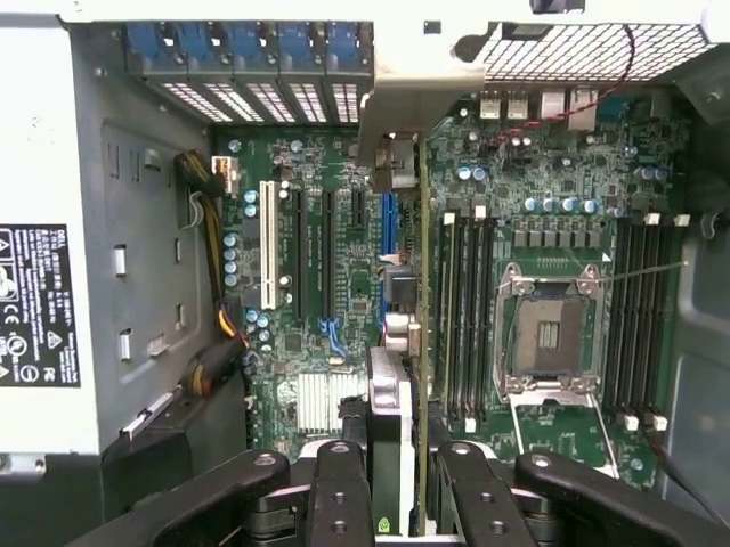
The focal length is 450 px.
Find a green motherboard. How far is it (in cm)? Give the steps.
Position in the image: (551, 204)
Endpoints: (227, 273), (672, 294)
Apparent size = √((672 − 227)² + (294 − 273)²) = 445 px
Physical size ≈ 31.5 cm
Distance = focal length × physical size / apparent size = 450 × 31.5 / 445 = 31.9 cm
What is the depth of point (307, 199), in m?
0.310
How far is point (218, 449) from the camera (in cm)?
25.7
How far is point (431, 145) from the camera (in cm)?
30.7
